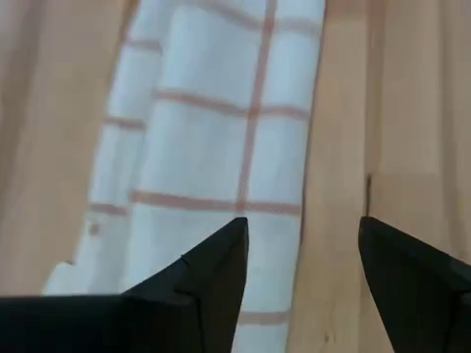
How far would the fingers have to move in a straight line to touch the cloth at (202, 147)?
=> 4.9 in
